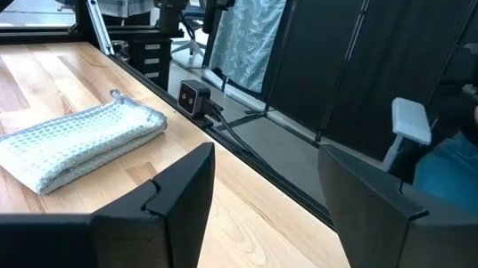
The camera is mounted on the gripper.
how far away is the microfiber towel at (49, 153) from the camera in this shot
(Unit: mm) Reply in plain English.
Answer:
Along the camera's viewing axis, the microfiber towel at (49, 153) is 308 millimetres out.
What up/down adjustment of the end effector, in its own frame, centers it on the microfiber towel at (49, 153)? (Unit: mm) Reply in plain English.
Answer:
The gripper's vertical error to the microfiber towel at (49, 153), expressed in its own frame, is 93 millimetres down.
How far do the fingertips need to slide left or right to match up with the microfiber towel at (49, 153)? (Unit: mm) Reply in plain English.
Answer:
The left/right gap between the gripper fingers and the microfiber towel at (49, 153) measures 219 millimetres to the left.
